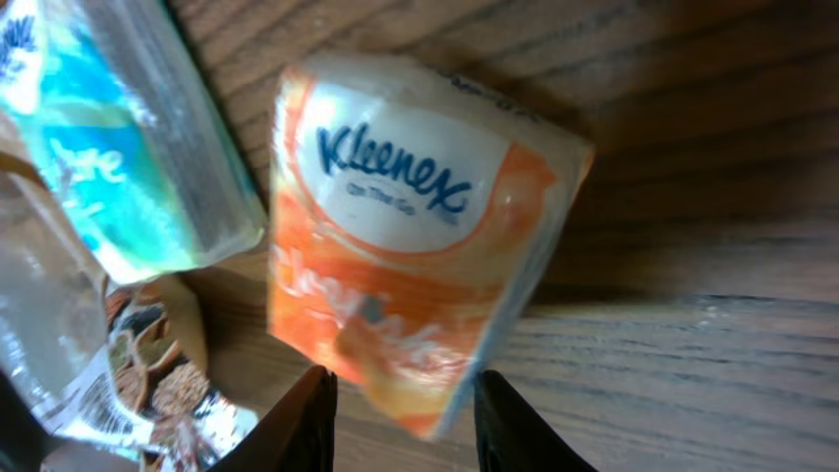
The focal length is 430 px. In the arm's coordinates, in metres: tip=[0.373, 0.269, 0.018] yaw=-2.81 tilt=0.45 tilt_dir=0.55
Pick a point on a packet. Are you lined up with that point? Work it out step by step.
Packet: pixel (426, 176)
Where the gripper would land: (415, 390)
Offset right in the image ~ 0.003 m
Offset up in the image ~ 0.053 m
Image right, in the arm's axes = (cos(yaw), sin(yaw)) = (cos(-2.81), sin(-2.81)) = (-0.946, -0.326)
Image up, in the arm's axes = (-sin(yaw), cos(yaw)) = (0.326, -0.946)
Move = offset right * image right + offset up * image up = 0.003 * (-0.946, -0.326) + 0.053 * (0.326, -0.946) = (0.014, -0.051) m
New position = tip + move = (0.373, 0.269) + (0.014, -0.051) = (0.387, 0.218) m
Distance to move = sqrt(0.014**2 + (-0.051)**2) = 0.053 m
Lined up (within 0.02 m)? 0.053 >= 0.02, so no
